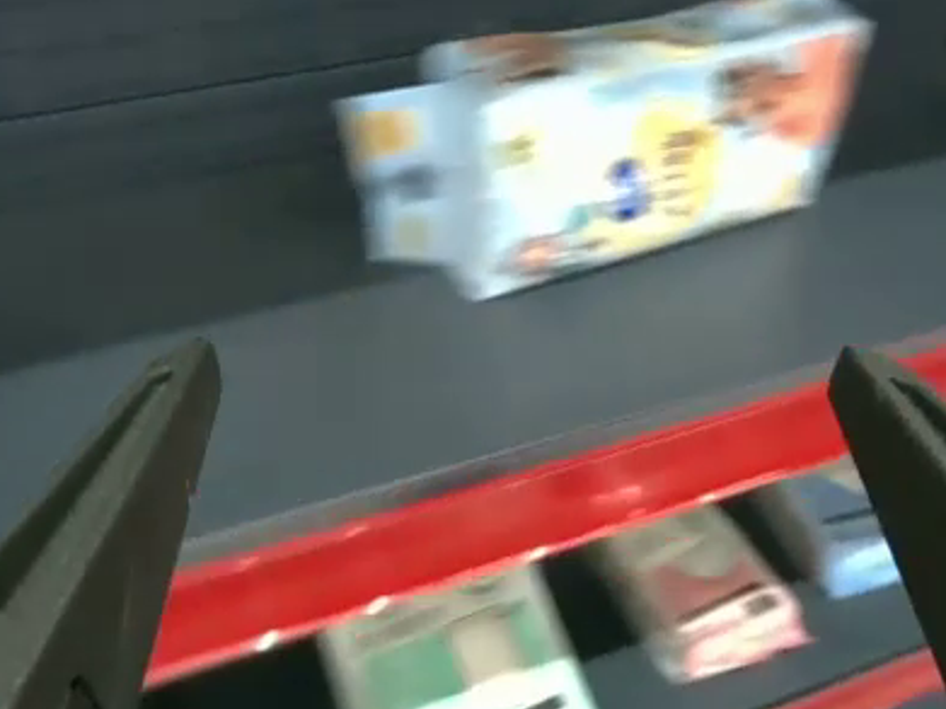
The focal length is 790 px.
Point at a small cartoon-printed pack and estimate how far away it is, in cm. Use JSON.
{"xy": [593, 141], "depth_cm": 35.9}
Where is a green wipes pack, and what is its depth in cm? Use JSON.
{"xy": [458, 681], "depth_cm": 61.5}
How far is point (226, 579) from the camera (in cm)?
29.9
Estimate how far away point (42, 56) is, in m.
0.450
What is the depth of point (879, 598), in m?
0.728
